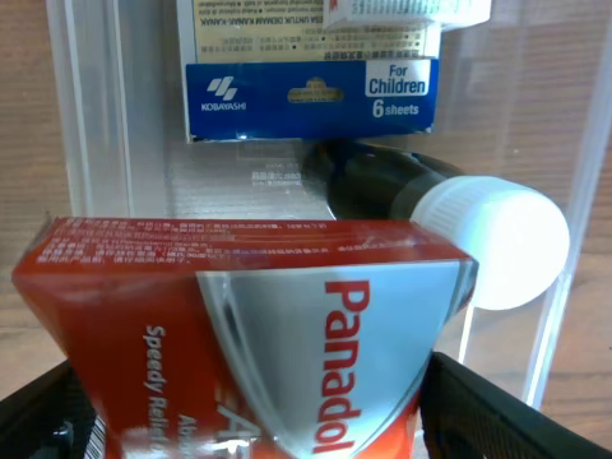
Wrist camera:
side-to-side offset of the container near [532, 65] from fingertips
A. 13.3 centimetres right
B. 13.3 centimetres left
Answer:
A
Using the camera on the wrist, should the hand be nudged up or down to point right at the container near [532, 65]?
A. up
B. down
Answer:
A
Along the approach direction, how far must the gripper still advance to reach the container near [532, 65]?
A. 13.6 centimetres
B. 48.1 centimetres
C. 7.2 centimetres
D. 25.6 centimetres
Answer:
A
